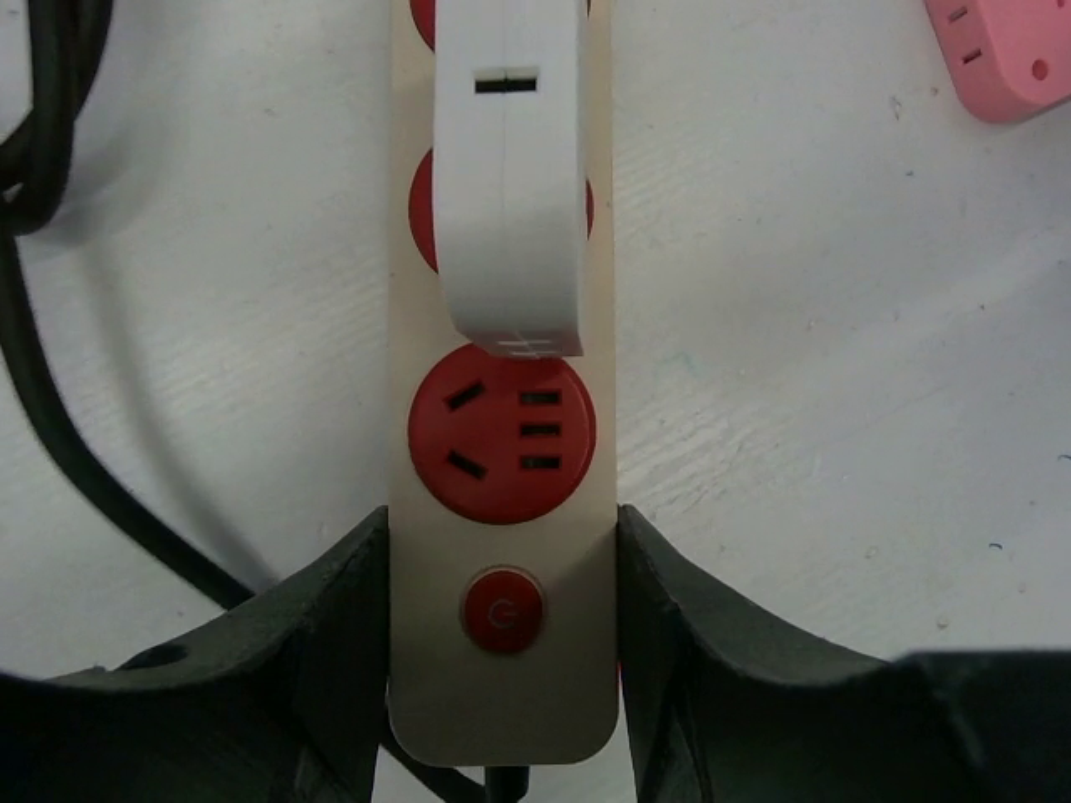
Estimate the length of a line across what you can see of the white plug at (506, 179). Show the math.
Physical size ≈ 1.9 cm
Edges: (434, 179), (583, 179)
Size in the image = 583 - 434 = 149 px
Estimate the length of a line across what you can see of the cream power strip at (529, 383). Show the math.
Physical size ≈ 4.4 cm
Edges: (390, 383), (614, 383)
Size in the image = 614 - 390 = 224 px
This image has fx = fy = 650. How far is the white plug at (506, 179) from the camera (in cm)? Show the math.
Distance from the camera = focal length * physical size / size in the image = 650 * 1.9 / 149 = 8.3 cm
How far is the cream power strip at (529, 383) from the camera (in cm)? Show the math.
Distance from the camera = focal length * physical size / size in the image = 650 * 4.4 / 224 = 12.8 cm
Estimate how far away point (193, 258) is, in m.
0.155
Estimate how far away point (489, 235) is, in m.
0.083
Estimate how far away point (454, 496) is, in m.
0.125
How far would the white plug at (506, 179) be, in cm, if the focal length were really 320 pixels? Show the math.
Distance from the camera = focal length * physical size / size in the image = 320 * 1.9 / 149 = 4.1 cm
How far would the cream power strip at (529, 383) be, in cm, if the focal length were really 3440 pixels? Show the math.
Distance from the camera = focal length * physical size / size in the image = 3440 * 4.4 / 224 = 67.6 cm
